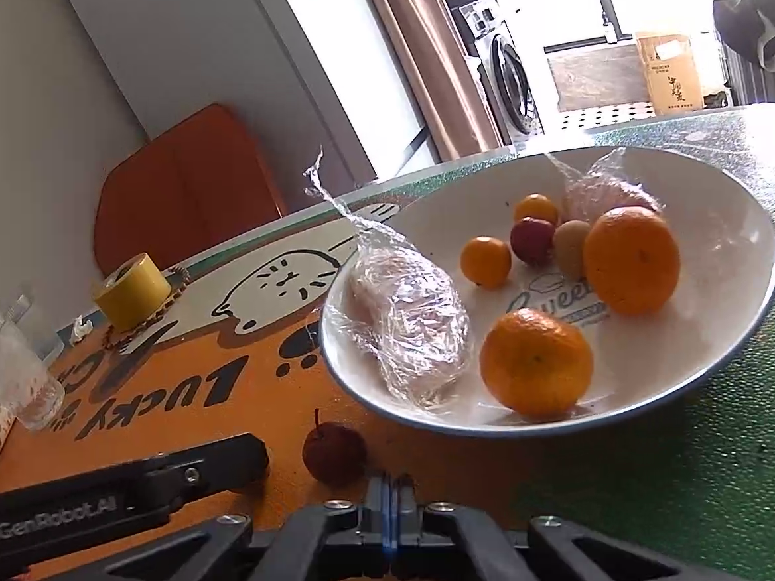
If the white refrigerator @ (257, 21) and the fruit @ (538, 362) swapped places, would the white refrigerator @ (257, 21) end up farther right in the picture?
Yes.
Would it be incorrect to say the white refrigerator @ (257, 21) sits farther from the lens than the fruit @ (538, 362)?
No.
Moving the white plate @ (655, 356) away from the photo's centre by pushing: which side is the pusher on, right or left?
Left.
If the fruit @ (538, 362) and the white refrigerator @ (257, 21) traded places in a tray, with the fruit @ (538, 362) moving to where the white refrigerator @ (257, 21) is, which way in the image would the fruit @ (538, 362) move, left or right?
Left.
